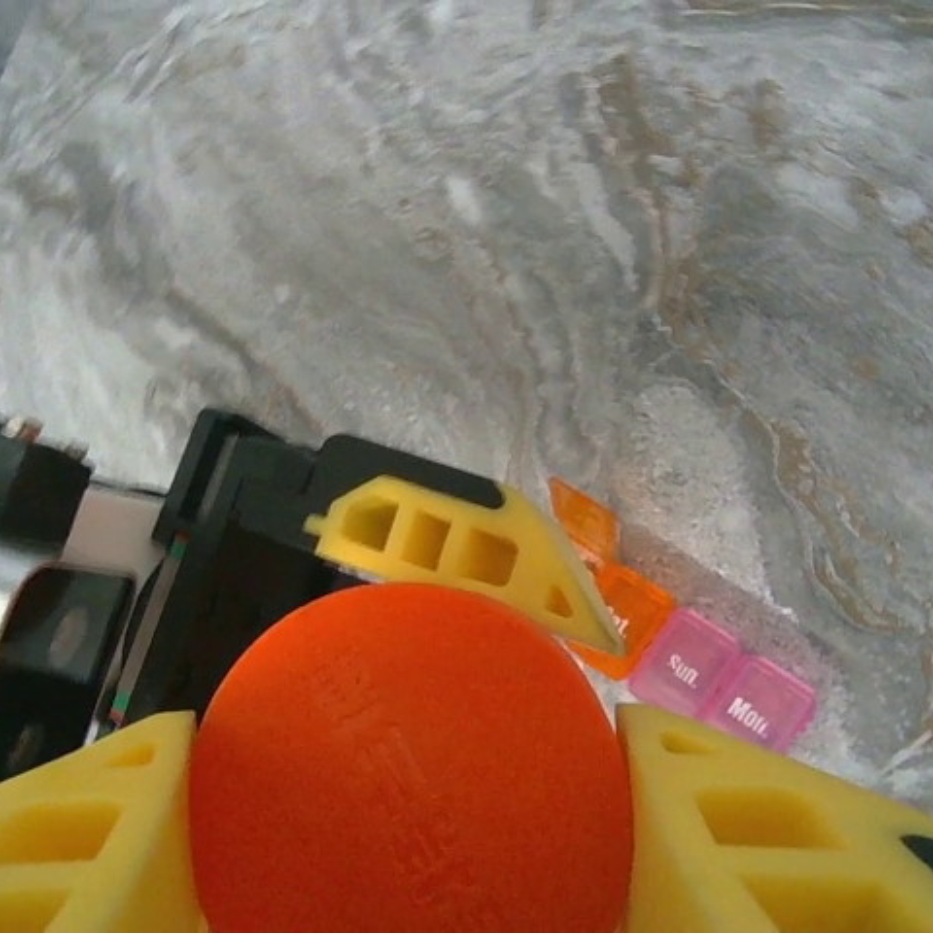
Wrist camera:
To place the cap at (413, 827) at the pill box at (685, 642), the robot would have to move it horizontally to the right in the image.
the depth move for the pill box at (685, 642) to reach the cap at (413, 827), relative to the camera, is closer
